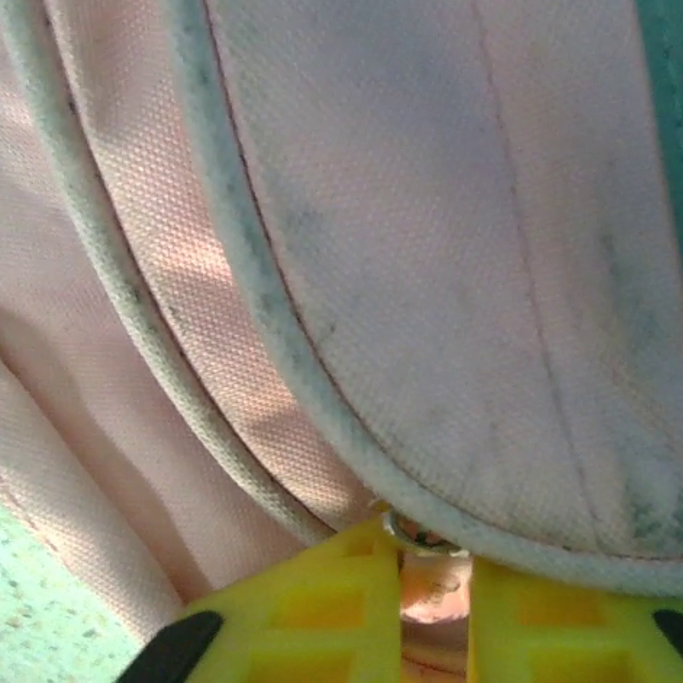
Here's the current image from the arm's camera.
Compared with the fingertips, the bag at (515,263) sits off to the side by 1.0 centimeters to the right.
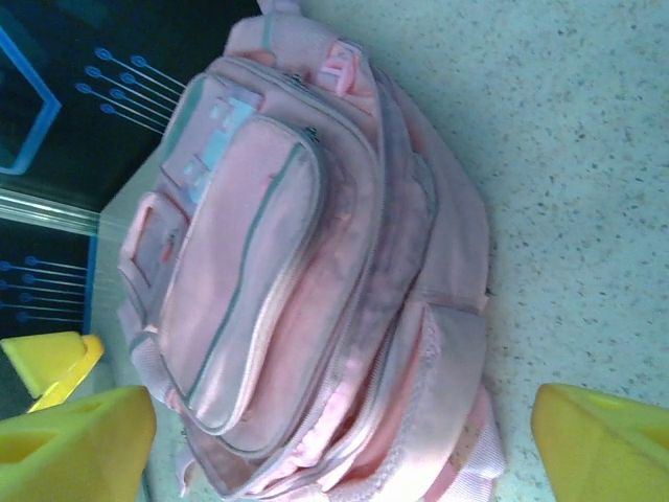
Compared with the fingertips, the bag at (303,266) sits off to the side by 2.1 centimeters to the left.
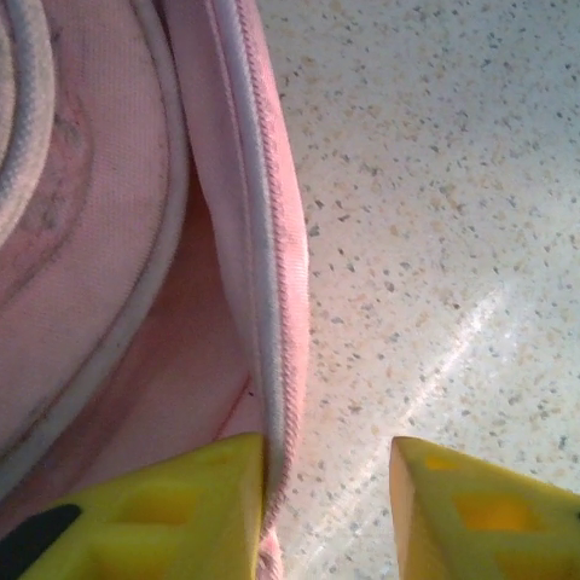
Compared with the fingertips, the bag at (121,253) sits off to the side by 6.2 centimeters to the left.
